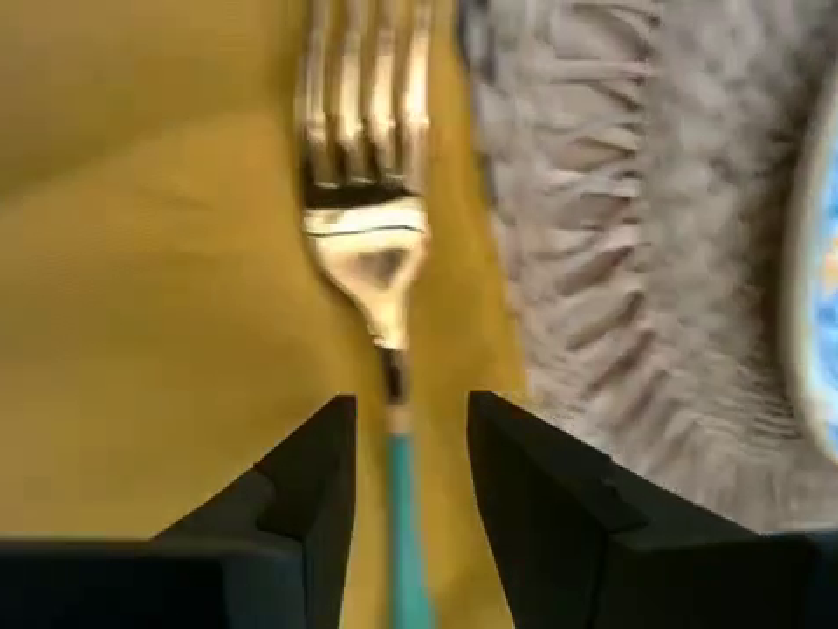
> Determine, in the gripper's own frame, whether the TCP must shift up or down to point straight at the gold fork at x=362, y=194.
up
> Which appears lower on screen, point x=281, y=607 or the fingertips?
point x=281, y=607
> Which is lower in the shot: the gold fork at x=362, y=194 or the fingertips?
the fingertips
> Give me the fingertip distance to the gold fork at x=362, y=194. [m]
roughly 0.045 m
